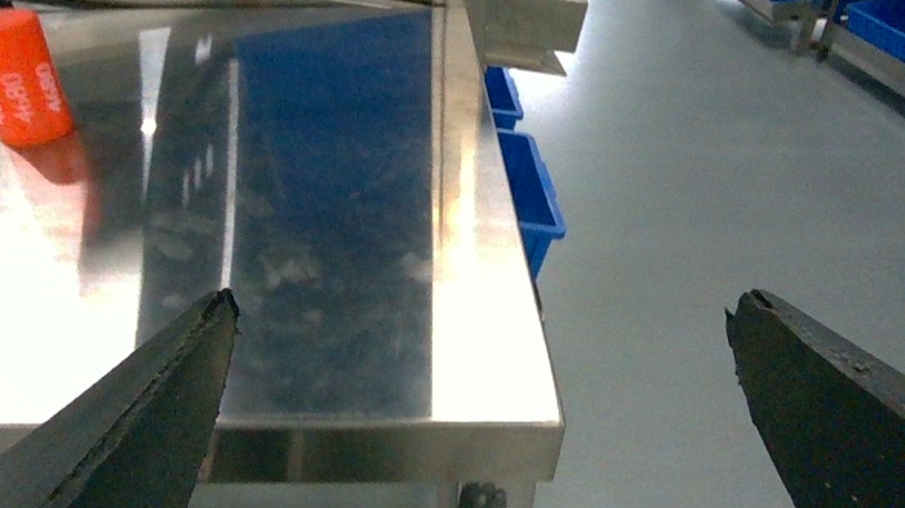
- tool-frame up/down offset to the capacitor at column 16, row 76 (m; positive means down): 0.077
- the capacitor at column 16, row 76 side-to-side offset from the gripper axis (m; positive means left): 0.278
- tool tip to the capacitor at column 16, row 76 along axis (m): 0.294
